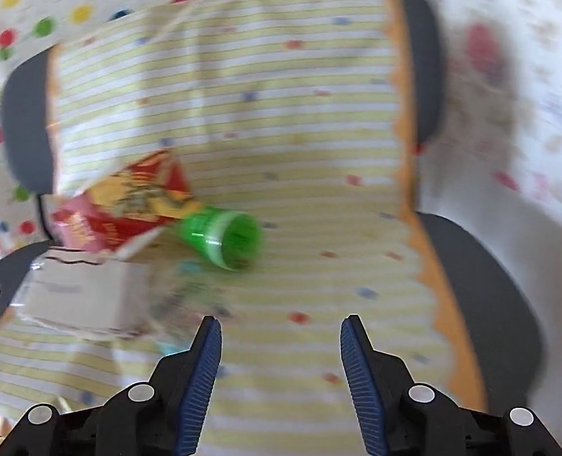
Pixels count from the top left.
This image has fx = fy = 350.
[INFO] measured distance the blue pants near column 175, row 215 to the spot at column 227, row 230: not in the image
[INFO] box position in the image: column 122, row 205
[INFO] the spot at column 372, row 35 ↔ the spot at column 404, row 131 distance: 14.4cm
